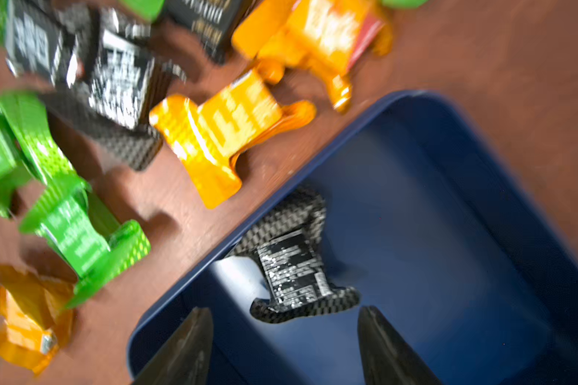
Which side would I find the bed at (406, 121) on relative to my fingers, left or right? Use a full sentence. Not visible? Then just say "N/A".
N/A
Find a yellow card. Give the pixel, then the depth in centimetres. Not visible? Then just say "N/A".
N/A
